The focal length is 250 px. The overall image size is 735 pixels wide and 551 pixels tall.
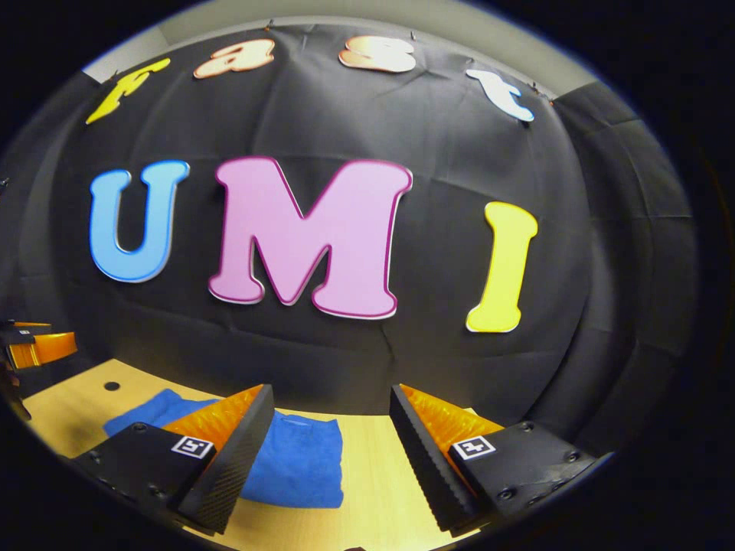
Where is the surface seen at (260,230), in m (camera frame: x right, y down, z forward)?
(-0.181, -0.089, 0.383)

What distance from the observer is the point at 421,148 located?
0.411m

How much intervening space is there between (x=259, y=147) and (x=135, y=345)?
2.035 ft

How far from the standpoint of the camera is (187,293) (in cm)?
38.9

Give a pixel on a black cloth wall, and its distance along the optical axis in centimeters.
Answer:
(325, 360), 44.5 centimeters

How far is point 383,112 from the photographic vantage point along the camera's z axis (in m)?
0.391

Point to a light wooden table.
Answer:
[370, 490]

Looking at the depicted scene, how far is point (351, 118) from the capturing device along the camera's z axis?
0.379 metres

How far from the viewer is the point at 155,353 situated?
1.314 ft

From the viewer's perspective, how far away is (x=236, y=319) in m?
0.413

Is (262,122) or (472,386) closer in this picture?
(262,122)

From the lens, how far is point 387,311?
17.08 inches

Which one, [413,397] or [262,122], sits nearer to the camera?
[413,397]

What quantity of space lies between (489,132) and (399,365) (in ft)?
2.106

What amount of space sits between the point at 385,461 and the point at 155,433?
19.63 inches

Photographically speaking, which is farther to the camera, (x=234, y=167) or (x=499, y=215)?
(x=499, y=215)

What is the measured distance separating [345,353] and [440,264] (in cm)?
26.2

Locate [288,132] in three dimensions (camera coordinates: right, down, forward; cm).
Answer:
(-13.4, -30.5, 36.5)

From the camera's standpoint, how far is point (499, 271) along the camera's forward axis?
0.464 meters
